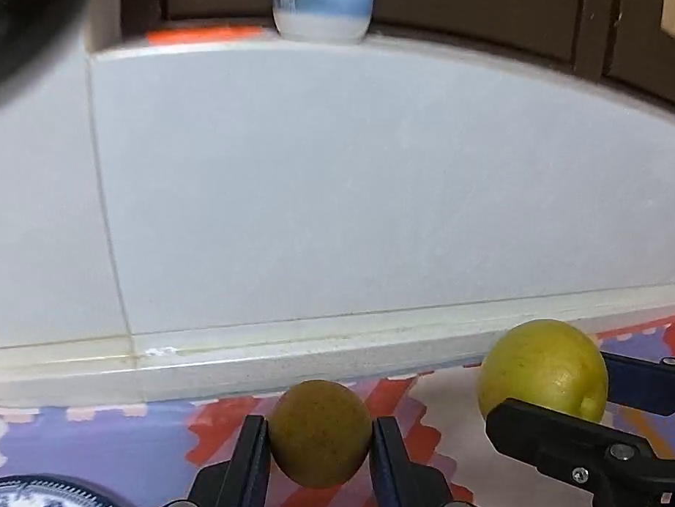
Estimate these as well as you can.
I'm curious how wide the small brownish-yellow fruit near 318,430 is. Roughly is fine. Say it as you would aloud.
Three centimetres
What is the distance between the camera and the small brownish-yellow fruit near 318,430? Roughly is fine. Say it as you would aloud.
Eleven centimetres
